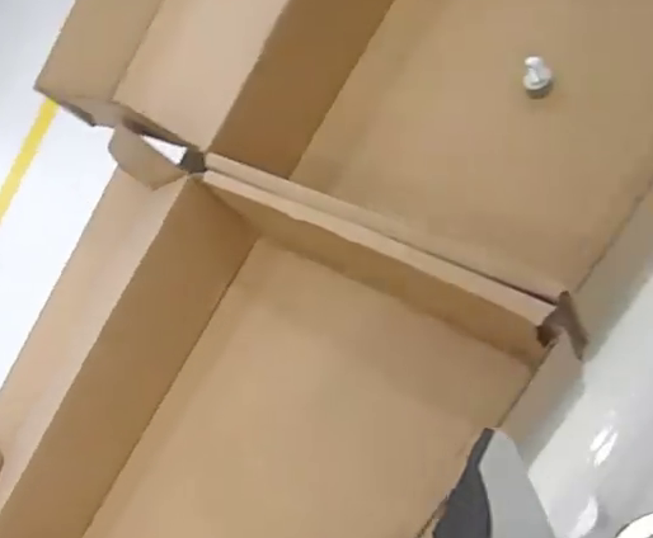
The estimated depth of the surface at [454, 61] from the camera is 39.2 cm.
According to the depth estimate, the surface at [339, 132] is 41.2 cm from the camera.
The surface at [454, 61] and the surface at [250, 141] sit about 11.8 cm from each other.
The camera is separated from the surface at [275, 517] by 32.6 cm.
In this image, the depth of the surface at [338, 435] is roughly 33.0 cm.
